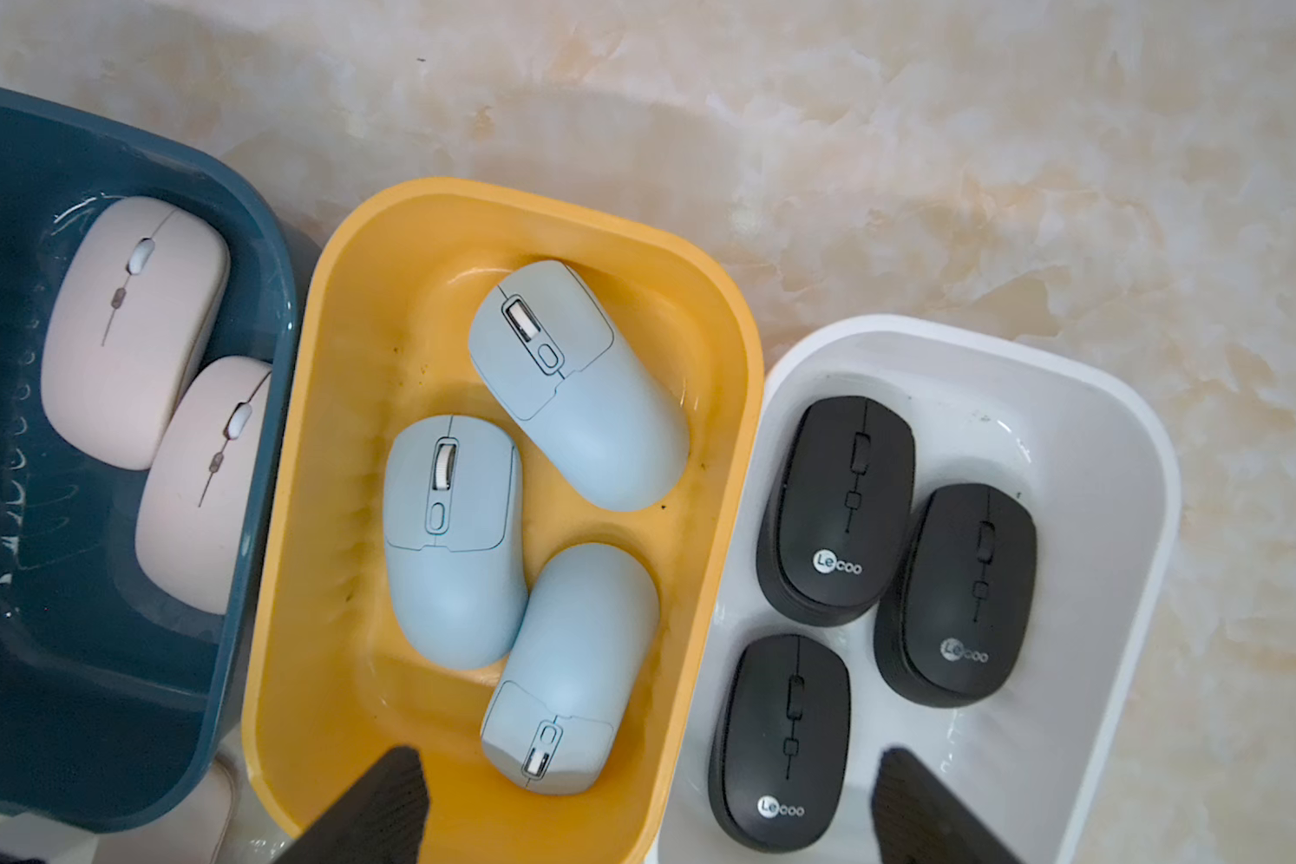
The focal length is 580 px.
Does the light blue mouse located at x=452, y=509 measure over 30 mm across? (yes/no)

yes

To reach the yellow bin located at x=348, y=693 in this image, which way should the light blue mouse go vertically?

down

which way must the light blue mouse travel sideways to end up centred in the photo?

right

